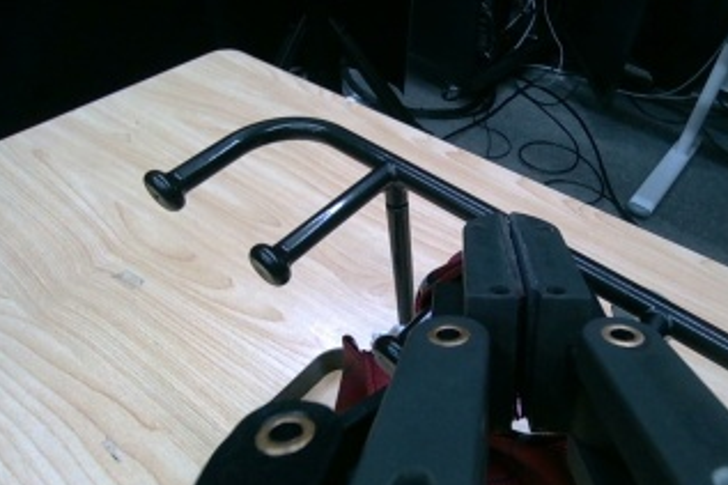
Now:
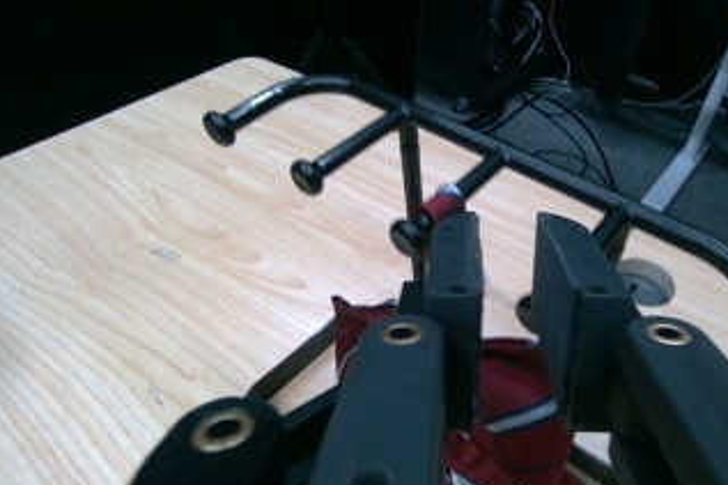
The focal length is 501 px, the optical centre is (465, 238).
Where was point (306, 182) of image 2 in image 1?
[268, 272]
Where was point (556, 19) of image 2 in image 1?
[551, 5]
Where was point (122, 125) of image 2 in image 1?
[83, 126]
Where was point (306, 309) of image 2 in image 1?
[283, 345]
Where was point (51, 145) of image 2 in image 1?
[3, 149]
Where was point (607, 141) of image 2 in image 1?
[600, 132]
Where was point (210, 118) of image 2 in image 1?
[153, 180]
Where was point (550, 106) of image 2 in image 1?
[542, 95]
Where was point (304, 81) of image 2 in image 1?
[270, 126]
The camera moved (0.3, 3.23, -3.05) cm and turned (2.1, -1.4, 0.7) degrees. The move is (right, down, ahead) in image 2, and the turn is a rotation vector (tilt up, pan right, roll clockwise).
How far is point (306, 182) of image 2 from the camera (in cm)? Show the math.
Match in image 1: (268, 272)
Lens distortion: small
Without the rotation = (268, 272) rotated by (-2.1, 1.4, -0.7) degrees = (282, 292)
Disparity in y = 292 - 182 = 110 px
Pixels from centre = 292 - 238 = 54 px
Depth = (focal length * move down - pixels from centre * move ahead) / disparity = (501 * 3.23 - 54 * (-3.05)) / 110 = (1618.23 - (-164.7)) / 110 = 1782.93 / 110 = 16.2 cm
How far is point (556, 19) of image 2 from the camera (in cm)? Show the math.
Match in image 1: (551, 5)
Lens distortion: small
Without the rotation = (551, 5) rotated by (-2.1, 1.4, -0.7) degrees = (559, 25)
Disparity in y = 25 - 19 = 6 px, too small to triangulate
Estimated depth ~ 180.8 cm
